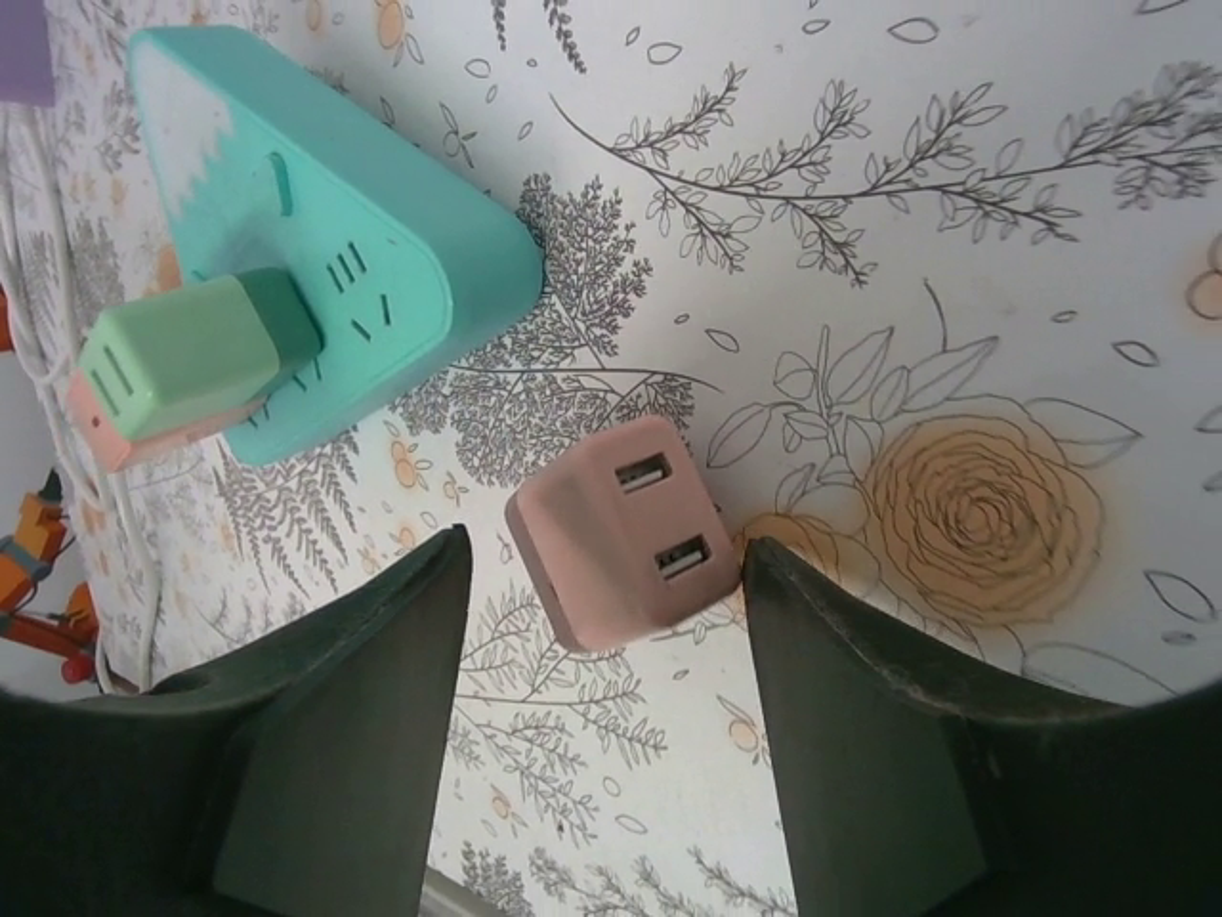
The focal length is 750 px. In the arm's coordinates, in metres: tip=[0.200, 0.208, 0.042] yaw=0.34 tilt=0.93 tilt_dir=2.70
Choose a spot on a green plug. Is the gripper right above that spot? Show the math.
Green plug: at (180, 354)
Where the gripper would land: (606, 552)
Error right in the picture ~ -0.098 m
Error up in the picture ~ 0.035 m
Picture right, in the arm's axes = (cos(yaw), sin(yaw)) = (cos(0.34), sin(0.34)) = (0.943, 0.333)
Picture up, in the arm's axes = (-sin(yaw), cos(yaw)) = (-0.333, 0.943)
Move = error right * picture right + error up * picture up = -0.098 * (0.943, 0.333) + 0.035 * (-0.333, 0.943) = (-0.104, 0.000) m
Goal = tip + move = (0.200, 0.208) + (-0.104, 0.000) = (0.096, 0.208) m
Length of the move = sqrt((-0.104)**2 + 0.000**2) = 0.104 m
Lined up (within 0.02 m)? 0.104 >= 0.02, so no
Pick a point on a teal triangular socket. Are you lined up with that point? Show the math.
Teal triangular socket: at (363, 230)
Where the gripper would land: (606, 552)
Error right in the picture ~ -0.071 m
Error up in the picture ~ 0.062 m
Picture right, in the arm's axes = (cos(yaw), sin(yaw)) = (cos(0.34), sin(0.34)) = (0.943, 0.333)
Picture up, in the arm's axes = (-sin(yaw), cos(yaw)) = (-0.333, 0.943)
Move = error right * picture right + error up * picture up = -0.071 * (0.943, 0.333) + 0.062 * (-0.333, 0.943) = (-0.088, 0.035) m
Goal = tip + move = (0.200, 0.208) + (-0.088, 0.035) = (0.112, 0.243) m
Length of the move = sqrt((-0.088)**2 + 0.035**2) = 0.095 m
Lined up (within 0.02 m)? 0.095 >= 0.02, so no
